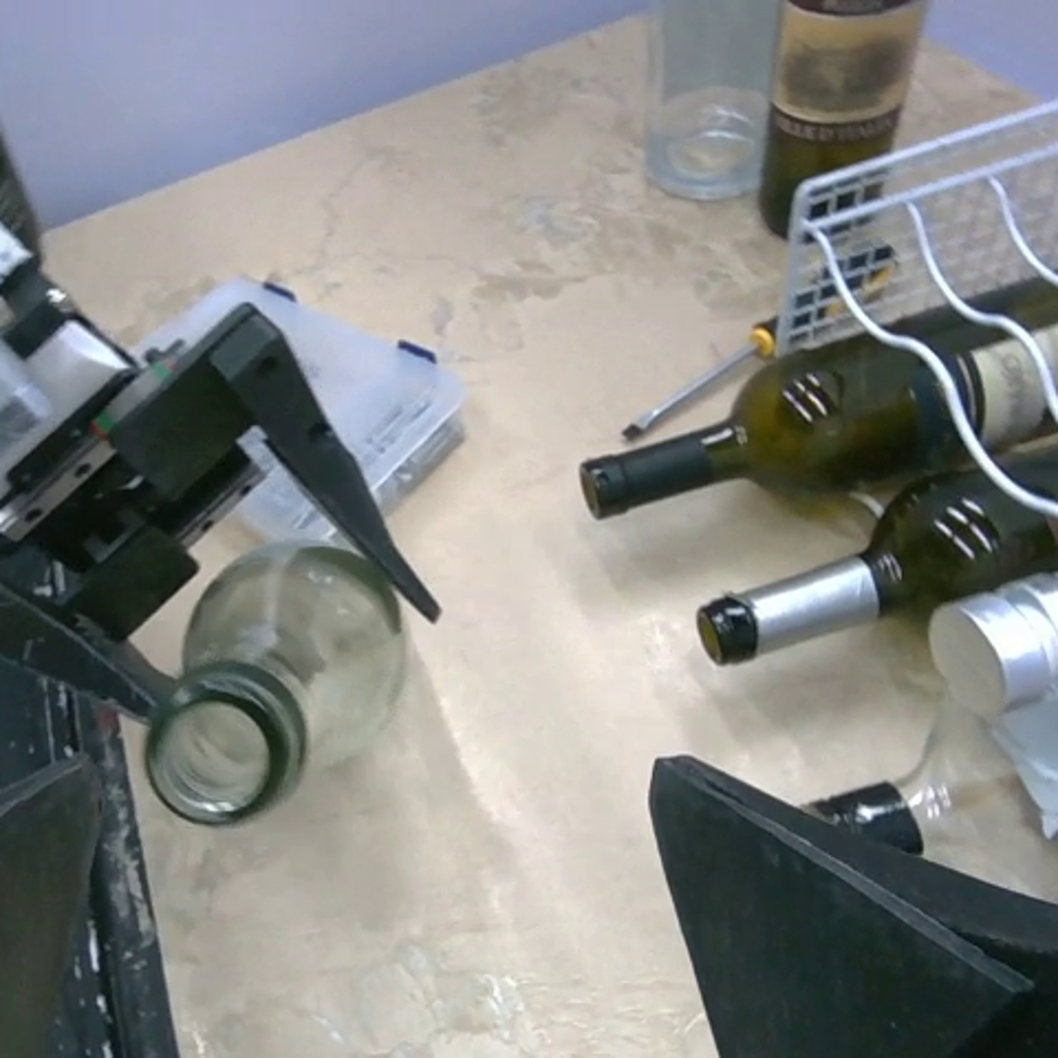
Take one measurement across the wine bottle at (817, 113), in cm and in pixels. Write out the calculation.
Physical span ~ 6.9 cm
Opposite edges: (771, 108), (896, 124)
Span in pixels = sqrt((896 - 771)**2 + (124 - 108)**2) = 126 px
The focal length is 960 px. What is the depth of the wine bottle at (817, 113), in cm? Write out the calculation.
Distance from the camera = focal length * physical span / span in pixels = 960 * 6.9 / 126 = 52.6 cm
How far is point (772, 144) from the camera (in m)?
0.580
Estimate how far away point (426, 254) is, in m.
0.682
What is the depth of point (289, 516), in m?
0.526
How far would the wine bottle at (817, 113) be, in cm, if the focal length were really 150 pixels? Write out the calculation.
Distance from the camera = focal length * physical span / span in pixels = 150 * 6.9 / 126 = 8.2 cm
